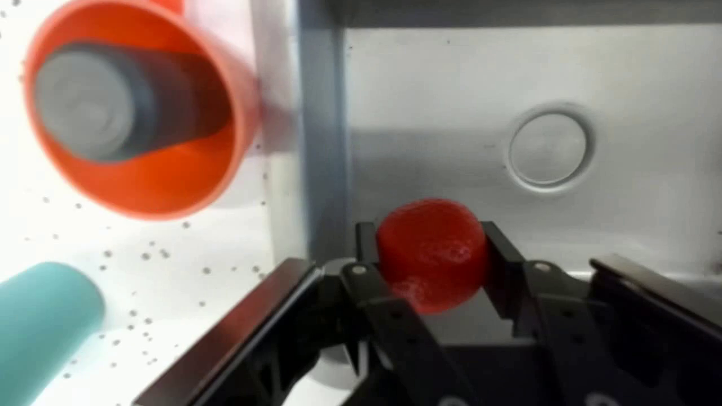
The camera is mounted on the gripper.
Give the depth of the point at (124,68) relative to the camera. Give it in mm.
91

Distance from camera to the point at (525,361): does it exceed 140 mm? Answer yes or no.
no

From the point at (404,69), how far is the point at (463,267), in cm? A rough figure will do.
10

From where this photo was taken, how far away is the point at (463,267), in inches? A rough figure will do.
6

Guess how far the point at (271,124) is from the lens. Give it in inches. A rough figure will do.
6

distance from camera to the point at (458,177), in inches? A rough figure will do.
8

